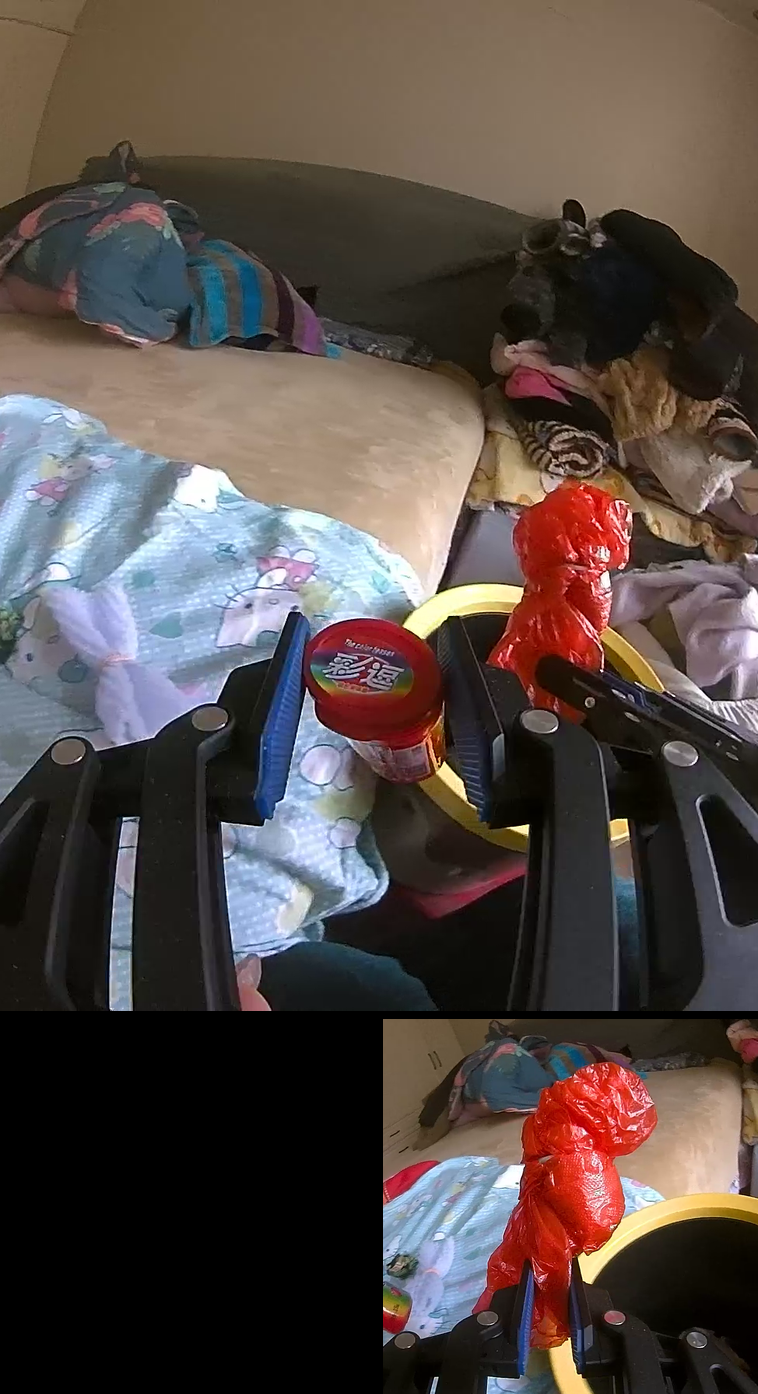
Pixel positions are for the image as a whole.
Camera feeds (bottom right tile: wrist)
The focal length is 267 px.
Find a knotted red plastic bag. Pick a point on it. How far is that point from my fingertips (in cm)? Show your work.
Where the fingertips would meet: pixel (548, 1277), depth ≈ 12.9 cm
Knotted red plastic bag: pixel (581, 1171), depth ≈ 10.5 cm
Ahead = object depth - fingertip depth = 10.5 - 12.9 = -2.4 cm
Right of the fingertips ≈ 1.3 cm
Down from the fingertips ≈ -5.0 cm
Distance = √(ahead² + right² + down²) = √((-2.4)² + 1.3² + (-5.0)²) = 5.7 cm
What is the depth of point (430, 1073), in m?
2.595
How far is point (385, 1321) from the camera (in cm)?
10.9
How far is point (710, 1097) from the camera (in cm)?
59.1
